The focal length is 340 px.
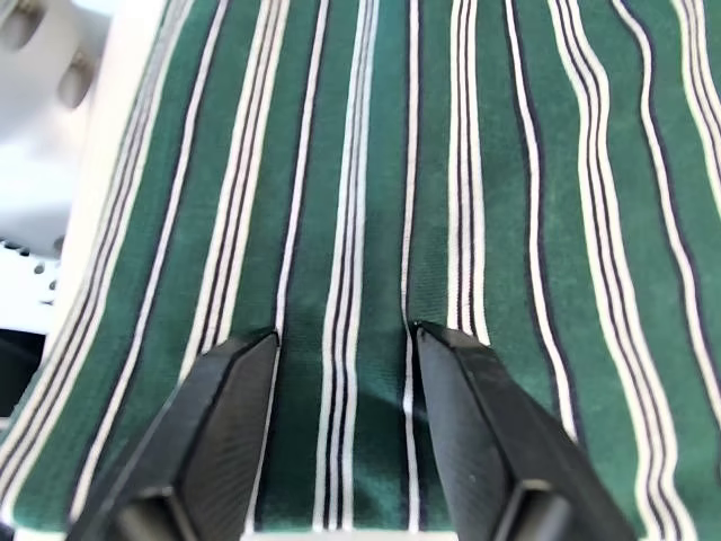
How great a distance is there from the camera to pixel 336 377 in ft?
0.298

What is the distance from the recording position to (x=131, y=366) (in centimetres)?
9.1

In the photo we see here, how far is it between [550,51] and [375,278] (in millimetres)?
98

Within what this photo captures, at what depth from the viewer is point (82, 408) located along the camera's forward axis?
0.085 meters

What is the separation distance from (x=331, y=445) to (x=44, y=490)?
67 mm

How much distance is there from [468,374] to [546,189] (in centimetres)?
6.9

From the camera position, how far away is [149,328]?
95mm

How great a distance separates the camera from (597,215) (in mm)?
98

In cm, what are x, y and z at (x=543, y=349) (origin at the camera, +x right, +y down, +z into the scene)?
(4.9, 1.5, 9.1)

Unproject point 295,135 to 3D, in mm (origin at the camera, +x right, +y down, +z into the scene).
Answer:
(-20, -51, 112)

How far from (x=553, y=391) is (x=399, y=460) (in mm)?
43

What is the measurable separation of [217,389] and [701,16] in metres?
0.210

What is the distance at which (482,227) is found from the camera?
10.0 cm

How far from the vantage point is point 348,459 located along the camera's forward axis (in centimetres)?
8.4

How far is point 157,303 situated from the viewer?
97mm

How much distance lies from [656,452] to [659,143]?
0.087 metres

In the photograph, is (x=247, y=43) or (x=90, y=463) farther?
(x=247, y=43)

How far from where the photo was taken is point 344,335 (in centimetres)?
9.4

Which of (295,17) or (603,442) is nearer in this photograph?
(603,442)

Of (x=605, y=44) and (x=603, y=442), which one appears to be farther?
(x=605, y=44)

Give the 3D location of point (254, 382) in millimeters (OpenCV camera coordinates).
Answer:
(-23, 19, 74)
